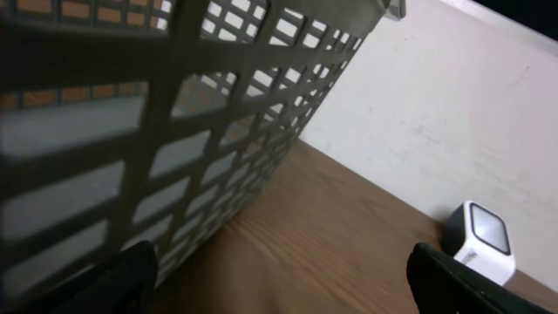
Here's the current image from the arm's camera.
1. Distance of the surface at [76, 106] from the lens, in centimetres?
Roughly 33 cm from the viewpoint.
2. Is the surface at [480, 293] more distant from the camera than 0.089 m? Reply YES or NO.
NO
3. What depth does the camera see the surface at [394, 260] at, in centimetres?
Maybe 42 cm.
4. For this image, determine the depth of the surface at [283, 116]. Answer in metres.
The depth is 0.18 m.
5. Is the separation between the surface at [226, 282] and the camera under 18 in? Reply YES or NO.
YES
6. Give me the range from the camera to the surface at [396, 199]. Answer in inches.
Approximately 24 in.
